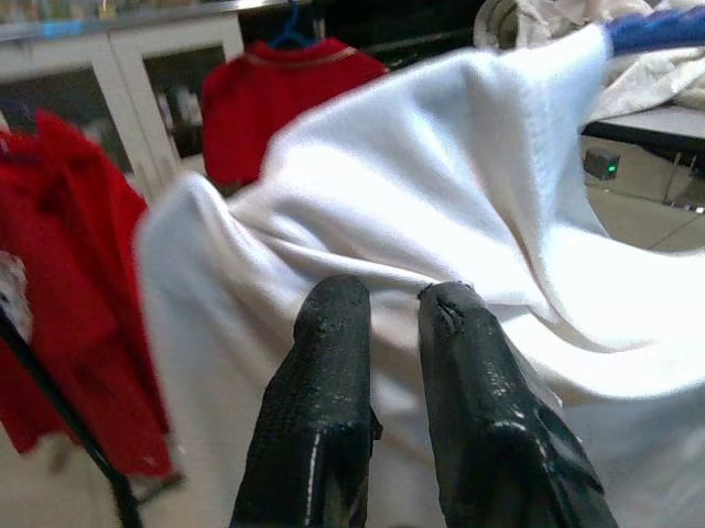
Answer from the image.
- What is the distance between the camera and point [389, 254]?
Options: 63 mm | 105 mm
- 105 mm
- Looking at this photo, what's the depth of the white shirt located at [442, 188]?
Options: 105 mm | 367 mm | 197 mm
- 105 mm
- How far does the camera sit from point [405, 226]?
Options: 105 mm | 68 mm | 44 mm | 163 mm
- 105 mm
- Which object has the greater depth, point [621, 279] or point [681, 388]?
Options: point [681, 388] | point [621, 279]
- point [621, 279]
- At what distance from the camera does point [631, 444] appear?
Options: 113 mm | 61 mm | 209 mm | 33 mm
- 113 mm
